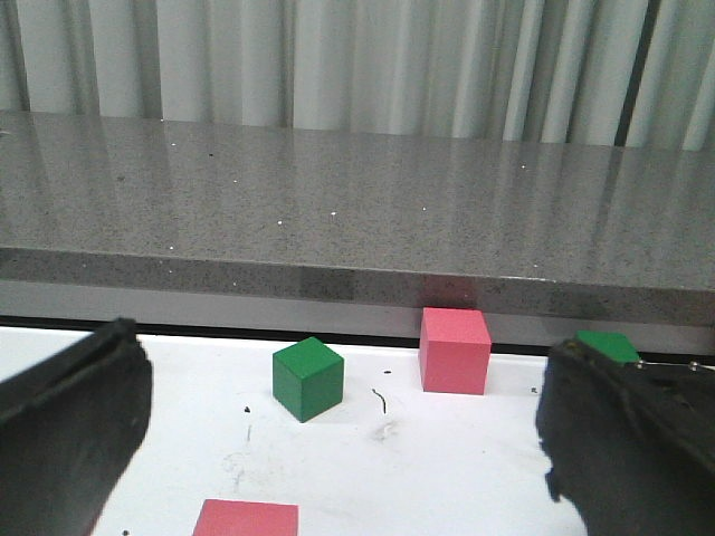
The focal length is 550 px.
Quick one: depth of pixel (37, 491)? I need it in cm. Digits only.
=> 6.9
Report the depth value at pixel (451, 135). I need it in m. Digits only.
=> 1.158
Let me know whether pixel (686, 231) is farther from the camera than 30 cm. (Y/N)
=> Y
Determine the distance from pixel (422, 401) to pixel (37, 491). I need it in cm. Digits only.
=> 48.0
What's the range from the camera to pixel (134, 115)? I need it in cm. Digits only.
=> 114.9
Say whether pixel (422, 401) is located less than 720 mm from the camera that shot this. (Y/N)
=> Y
